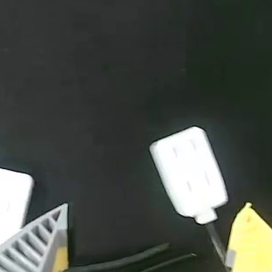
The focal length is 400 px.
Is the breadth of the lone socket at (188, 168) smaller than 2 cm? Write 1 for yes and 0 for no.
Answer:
0
